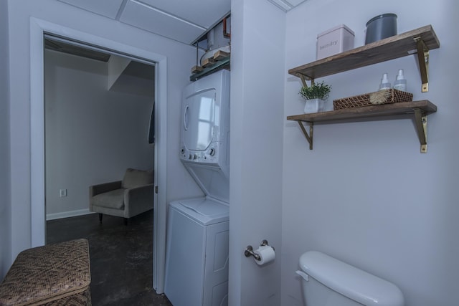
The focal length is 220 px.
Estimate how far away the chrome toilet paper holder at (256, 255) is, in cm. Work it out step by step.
Edges: (246, 256), (267, 240)
Actual size ≈ 15.2 cm
Apparent size = √((267 - 246)² + (256 - 240)²) = 26 px
Depth = focal length · actual size / apparent size = 220 · 15.2 / 26 = 128.6 cm
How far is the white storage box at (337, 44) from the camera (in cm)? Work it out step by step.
Edges: (316, 47), (354, 33)
Actual size ≈ 19.9 cm
Apparent size = √((354 - 316)² + (47 - 33)²) = 40 px
Depth = focal length · actual size / apparent size = 220 · 19.9 / 40 = 109.5 cm
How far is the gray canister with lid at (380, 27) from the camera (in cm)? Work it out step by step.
Edges: (364, 44), (396, 14)
Actual size ≈ 18.2 cm
Apparent size = √((396 - 364)² + (44 - 14)²) = 44 px
Depth = focal length · actual size / apparent size = 220 · 18.2 / 44 = 91.0 cm
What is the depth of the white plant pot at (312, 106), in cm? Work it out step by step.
Edges: (304, 106), (324, 104)
Actual size ≈ 10.7 cm
Apparent size = √((324 - 304)² + (106 - 104)²) = 20 px
Depth = focal length · actual size / apparent size = 220 · 10.7 / 20 = 117.7 cm
